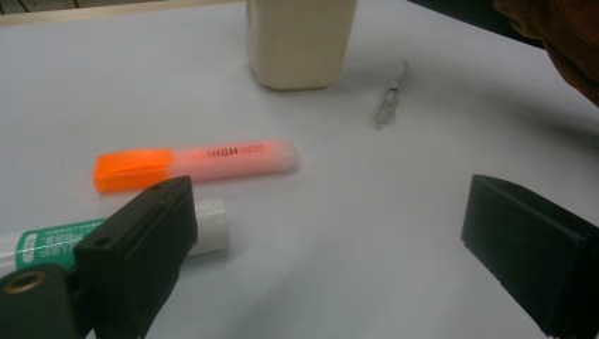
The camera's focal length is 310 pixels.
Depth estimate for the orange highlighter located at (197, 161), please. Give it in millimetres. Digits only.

188

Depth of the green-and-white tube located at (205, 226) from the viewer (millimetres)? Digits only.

146

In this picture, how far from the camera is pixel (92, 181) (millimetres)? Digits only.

183

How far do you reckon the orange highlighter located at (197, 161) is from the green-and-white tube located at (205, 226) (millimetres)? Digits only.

56

